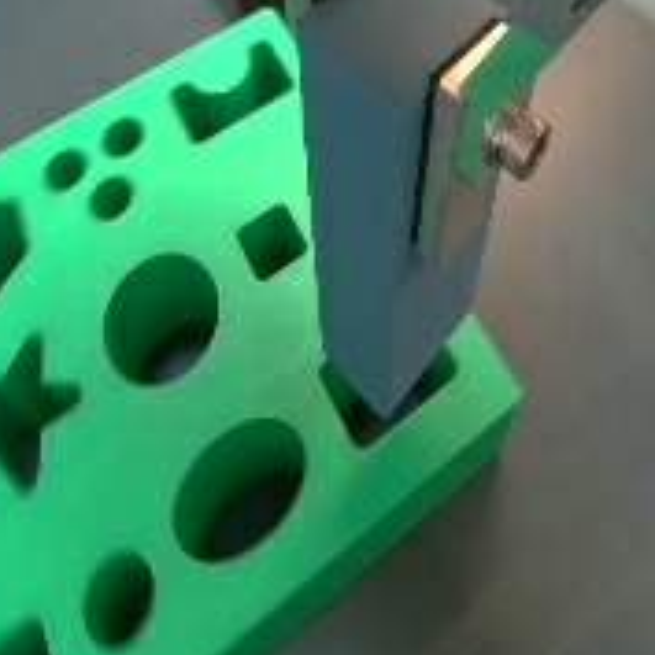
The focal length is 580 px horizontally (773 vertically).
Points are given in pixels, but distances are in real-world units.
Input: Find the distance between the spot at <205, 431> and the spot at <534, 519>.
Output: 16 cm
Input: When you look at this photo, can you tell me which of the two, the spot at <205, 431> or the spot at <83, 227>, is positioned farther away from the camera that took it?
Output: the spot at <83, 227>
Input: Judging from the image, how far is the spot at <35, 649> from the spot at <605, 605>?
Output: 24 cm
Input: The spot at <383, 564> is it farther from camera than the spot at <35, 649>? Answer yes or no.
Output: yes
